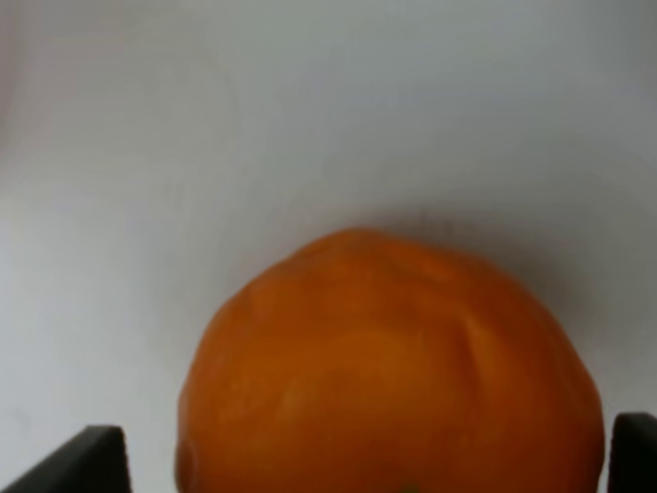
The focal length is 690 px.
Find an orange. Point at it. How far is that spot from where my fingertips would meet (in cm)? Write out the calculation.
Where the fingertips would meet: pixel (370, 457), depth ~ 12.0 cm
Orange: pixel (384, 396), depth ~ 10.3 cm
Forward = object depth - fingertip depth = 10.3 - 12.0 = -1.7 cm
Right of the fingertips ~ 0.1 cm
Down from the fingertips ~ -1.3 cm
Straight-line distance = sqrt(forward**2 + right**2 + down**2) = sqrt((-1.7)**2 + 0.1**2 + (-1.3)**2) = 2.1 cm
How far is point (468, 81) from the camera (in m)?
0.141
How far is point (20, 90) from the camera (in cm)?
14.1
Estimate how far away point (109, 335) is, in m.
0.155
